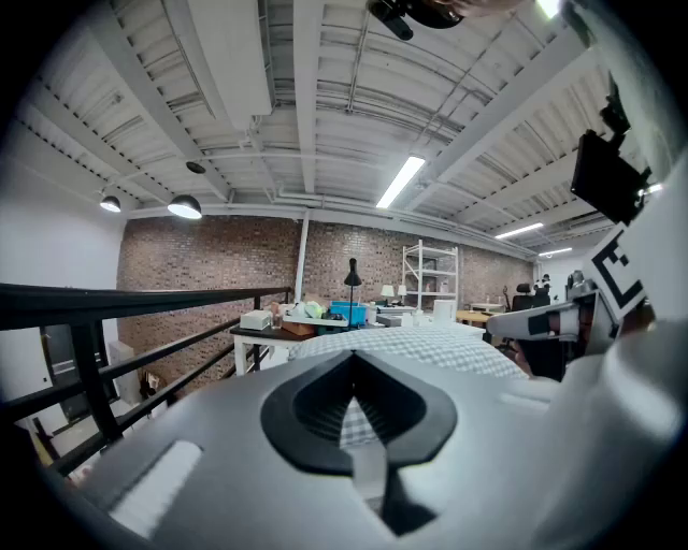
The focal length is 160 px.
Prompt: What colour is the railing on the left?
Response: Black

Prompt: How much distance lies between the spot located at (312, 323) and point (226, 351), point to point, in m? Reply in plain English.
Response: Just about 0.62 meters.

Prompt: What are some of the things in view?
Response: Railing, shelving unit, lamps, checked cloth, ceiling lights, gripper

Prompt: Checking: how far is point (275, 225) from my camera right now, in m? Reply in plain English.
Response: That's 3.14 meters.

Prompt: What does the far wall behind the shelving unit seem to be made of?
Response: It seems to be made of bricks.

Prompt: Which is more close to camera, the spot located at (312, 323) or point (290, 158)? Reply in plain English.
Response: It looks like the spot located at (312, 323) is nearer.

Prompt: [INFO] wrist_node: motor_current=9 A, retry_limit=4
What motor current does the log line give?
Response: The log line gives a motor current of 9 A.

